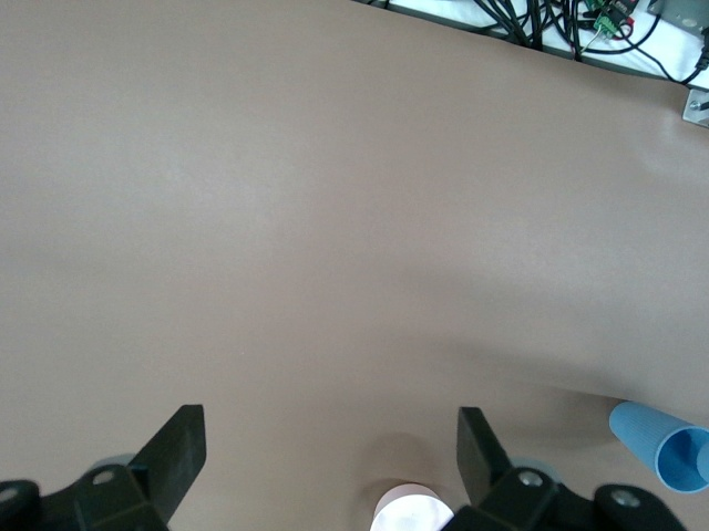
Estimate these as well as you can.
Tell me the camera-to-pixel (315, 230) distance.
around 0.556 m
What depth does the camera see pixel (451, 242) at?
around 0.567 m
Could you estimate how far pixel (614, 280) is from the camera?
around 0.584 m
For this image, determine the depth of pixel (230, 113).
around 0.538 m
